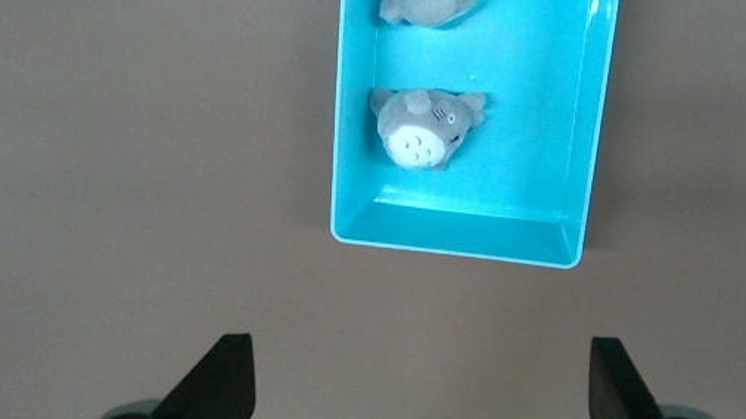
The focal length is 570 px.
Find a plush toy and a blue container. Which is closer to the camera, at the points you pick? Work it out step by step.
Plush toy: at (425, 124), depth ≈ 55.6 cm
Blue container: at (509, 199), depth ≈ 63.8 cm
Comparison: 55.6 < 63.8
Closer: plush toy
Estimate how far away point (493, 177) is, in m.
0.635
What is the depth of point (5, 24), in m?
0.644
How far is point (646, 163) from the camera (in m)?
0.616
